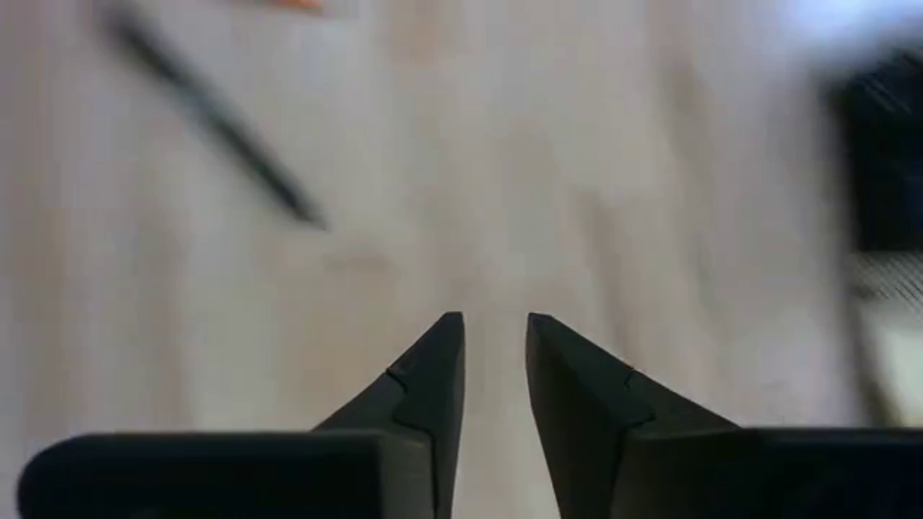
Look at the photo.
In the direction the gripper is pointing, how far off is the slim black pen?
[A] 4.1 cm
[B] 7.5 cm
[C] 25.5 cm
[D] 13.8 cm
=> [D]
For alignment with the slim black pen, how should the TCP move across and up or down in its own frame?
[A] 16.0 cm to the right, 7.7 cm down
[B] 16.0 cm to the left, 7.7 cm down
[C] 16.0 cm to the left, 7.7 cm up
[D] 16.0 cm to the right, 7.7 cm up
=> [C]
